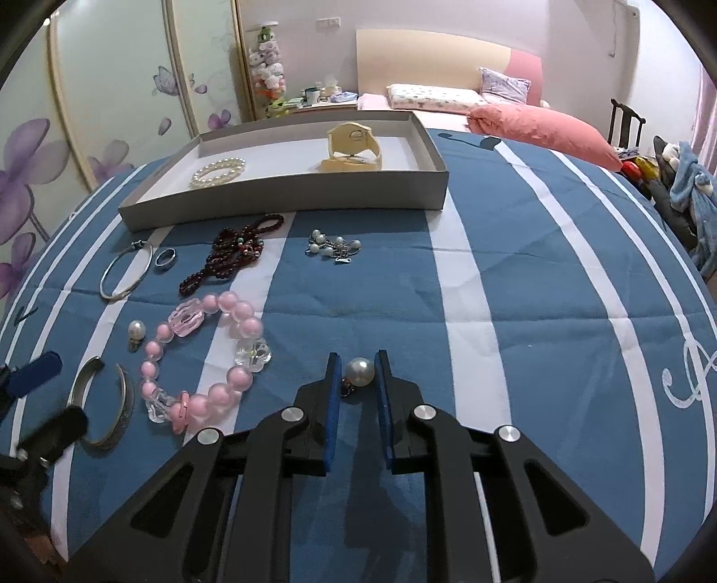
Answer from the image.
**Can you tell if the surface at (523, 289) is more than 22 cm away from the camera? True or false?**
False

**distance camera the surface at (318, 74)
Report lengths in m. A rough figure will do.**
1.64 m

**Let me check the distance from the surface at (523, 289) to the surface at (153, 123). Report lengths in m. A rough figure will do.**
1.54 m

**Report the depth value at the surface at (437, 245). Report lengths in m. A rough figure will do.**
0.18 m

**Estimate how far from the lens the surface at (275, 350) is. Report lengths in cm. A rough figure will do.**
14 cm

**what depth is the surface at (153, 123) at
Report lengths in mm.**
869 mm

